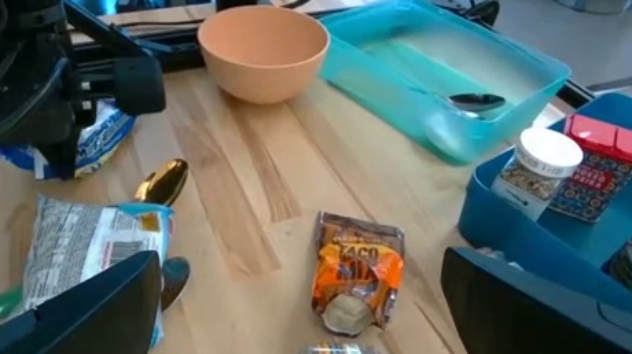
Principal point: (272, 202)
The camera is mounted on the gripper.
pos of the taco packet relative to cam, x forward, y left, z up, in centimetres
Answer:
(34.8, -6.9, -5.9)
